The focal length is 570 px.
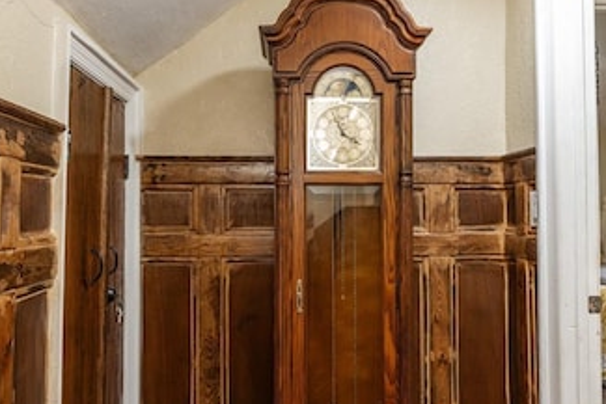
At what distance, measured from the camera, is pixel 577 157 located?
1887mm

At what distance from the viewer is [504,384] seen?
2.29 metres

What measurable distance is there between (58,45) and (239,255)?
1.09m

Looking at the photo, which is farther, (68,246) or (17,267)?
(68,246)

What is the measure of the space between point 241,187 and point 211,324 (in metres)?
0.57

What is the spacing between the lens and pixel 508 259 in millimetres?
2317

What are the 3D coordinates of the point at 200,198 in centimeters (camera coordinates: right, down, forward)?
(-41, -1, 236)

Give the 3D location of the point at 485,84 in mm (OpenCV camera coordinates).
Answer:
(768, -488, 2401)

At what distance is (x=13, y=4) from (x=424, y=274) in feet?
5.56

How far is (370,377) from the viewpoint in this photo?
191 cm

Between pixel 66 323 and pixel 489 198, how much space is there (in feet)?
5.44

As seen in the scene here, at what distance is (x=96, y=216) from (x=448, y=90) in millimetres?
1472

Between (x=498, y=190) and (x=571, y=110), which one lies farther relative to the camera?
(x=498, y=190)

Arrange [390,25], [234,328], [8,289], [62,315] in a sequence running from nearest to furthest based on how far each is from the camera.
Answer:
[8,289] → [62,315] → [390,25] → [234,328]

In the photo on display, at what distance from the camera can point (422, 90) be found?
7.88 feet

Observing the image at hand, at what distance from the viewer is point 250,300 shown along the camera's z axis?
233 cm

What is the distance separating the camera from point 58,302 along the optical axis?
1515 mm

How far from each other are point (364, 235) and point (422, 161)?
0.59 meters

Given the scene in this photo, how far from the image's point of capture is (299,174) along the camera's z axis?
1.91 metres

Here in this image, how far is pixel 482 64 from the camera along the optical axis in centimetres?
241

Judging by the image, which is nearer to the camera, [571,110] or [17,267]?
[17,267]

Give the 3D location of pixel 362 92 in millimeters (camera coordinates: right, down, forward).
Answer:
(202, -364, 1932)

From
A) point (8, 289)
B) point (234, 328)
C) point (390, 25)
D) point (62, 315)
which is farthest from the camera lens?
point (234, 328)
